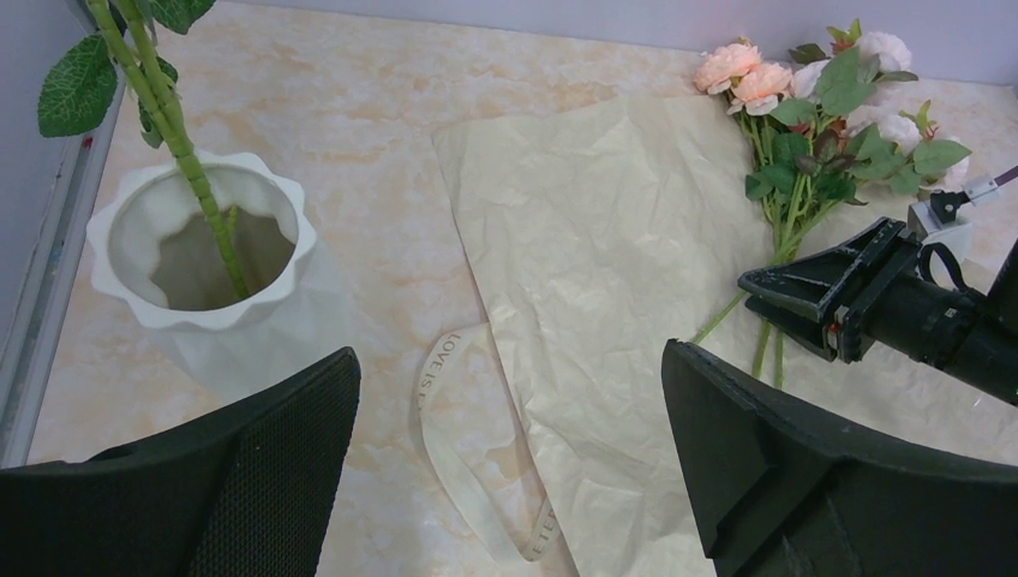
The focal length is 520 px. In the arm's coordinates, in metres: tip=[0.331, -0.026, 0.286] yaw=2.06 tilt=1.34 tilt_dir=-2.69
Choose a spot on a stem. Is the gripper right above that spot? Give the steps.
Stem: pixel (160, 101)
Spot straight below the gripper: (450, 474)
Gap right in the picture ≈ -0.115 m
Gap up in the picture ≈ 0.074 m
Picture right, in the arm's axes = (cos(yaw), sin(yaw)) = (cos(2.06), sin(2.06)) = (-0.470, 0.883)
Picture up, in the arm's axes = (-sin(yaw), cos(yaw)) = (-0.883, -0.470)
Move = gap right * picture right + gap up * picture up = -0.115 * (-0.470, 0.883) + 0.074 * (-0.883, -0.470) = (-0.011, -0.136) m
Goal = tip + move = (0.331, -0.026) + (-0.011, -0.136) = (0.320, -0.162) m
Distance to move = sqrt((-0.011)^2 + (-0.136)^2) = 0.136 m
Lined up (within 0.02 m)? 0.136 >= 0.02, so no
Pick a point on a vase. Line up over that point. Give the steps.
Vase: pixel (241, 343)
Spot straight below the gripper: (450, 474)
Gap right in the picture ≈ -0.093 m
Gap up in the picture ≈ 0.017 m
Picture right, in the arm's axes = (cos(yaw), sin(yaw)) = (cos(2.06), sin(2.06)) = (-0.470, 0.883)
Picture up, in the arm's axes = (-sin(yaw), cos(yaw)) = (-0.883, -0.470)
Move = gap right * picture right + gap up * picture up = -0.093 * (-0.470, 0.883) + 0.017 * (-0.883, -0.470) = (0.029, -0.090) m
Goal = tip + move = (0.331, -0.026) + (0.029, -0.090) = (0.360, -0.116) m
Distance to move = sqrt(0.029^2 + (-0.090)^2) = 0.095 m
Lined up before the move (within 0.02 m)? 0.095 >= 0.02, so no
